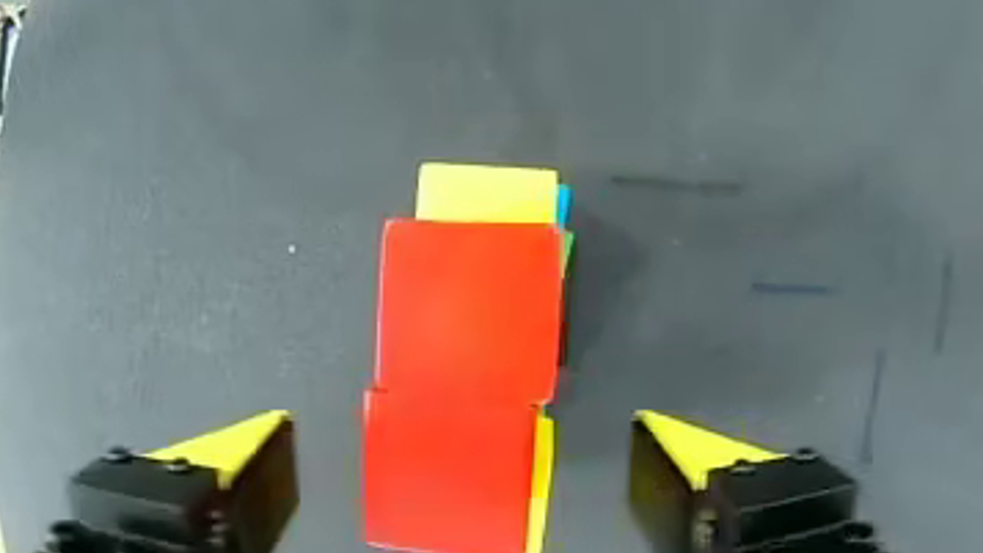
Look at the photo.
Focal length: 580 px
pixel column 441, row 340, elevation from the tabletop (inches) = 4.6
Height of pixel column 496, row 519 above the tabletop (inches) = 4.6
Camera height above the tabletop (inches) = 8.3
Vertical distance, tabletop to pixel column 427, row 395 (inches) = 4.6
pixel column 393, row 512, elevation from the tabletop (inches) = 4.6
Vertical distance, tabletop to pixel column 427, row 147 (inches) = 0.0
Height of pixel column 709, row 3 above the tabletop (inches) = 0.0
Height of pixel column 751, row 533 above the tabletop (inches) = 5.5
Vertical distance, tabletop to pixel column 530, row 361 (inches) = 4.6
